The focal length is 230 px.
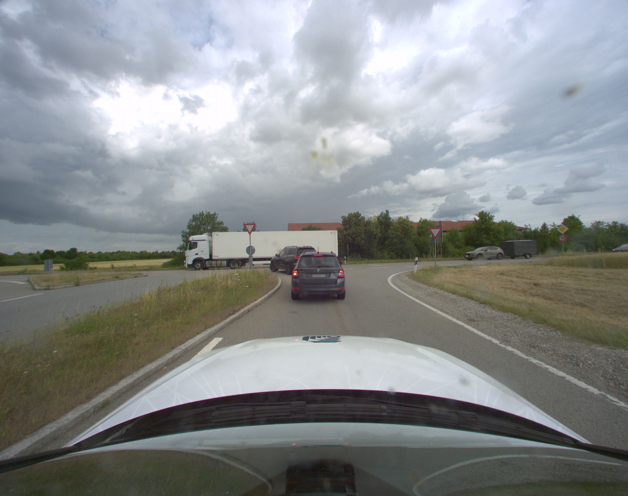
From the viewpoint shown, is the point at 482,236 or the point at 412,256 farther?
the point at 482,236

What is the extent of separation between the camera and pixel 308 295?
263 inches

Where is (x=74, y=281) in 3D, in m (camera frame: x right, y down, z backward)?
(-12.81, 1.82, -12.37)

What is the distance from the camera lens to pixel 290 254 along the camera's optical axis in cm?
678

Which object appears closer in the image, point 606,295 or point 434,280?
point 606,295

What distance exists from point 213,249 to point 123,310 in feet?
68.2

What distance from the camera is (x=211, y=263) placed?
25.1m

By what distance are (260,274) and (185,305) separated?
280 inches

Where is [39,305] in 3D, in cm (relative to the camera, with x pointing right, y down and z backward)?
(-882, 184, -742)

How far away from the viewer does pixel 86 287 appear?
11213 millimetres

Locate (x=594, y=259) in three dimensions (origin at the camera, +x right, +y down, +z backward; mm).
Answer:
(17097, 793, -14542)

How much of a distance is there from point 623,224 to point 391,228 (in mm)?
45504

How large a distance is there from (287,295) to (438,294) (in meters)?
5.03

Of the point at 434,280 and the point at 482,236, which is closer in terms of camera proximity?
the point at 434,280

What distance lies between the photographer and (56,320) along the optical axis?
5612mm

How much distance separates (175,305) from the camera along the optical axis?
608 cm

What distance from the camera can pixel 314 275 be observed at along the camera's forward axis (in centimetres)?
660

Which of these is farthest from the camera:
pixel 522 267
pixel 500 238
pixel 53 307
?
pixel 500 238

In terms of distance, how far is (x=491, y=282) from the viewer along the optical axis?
991 centimetres

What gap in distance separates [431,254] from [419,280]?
31.2 metres

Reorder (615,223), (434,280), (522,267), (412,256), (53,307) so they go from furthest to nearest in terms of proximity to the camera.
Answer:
1. (615,223)
2. (412,256)
3. (522,267)
4. (434,280)
5. (53,307)

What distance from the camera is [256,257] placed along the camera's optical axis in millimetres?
25182

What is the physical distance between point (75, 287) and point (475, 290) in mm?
17650
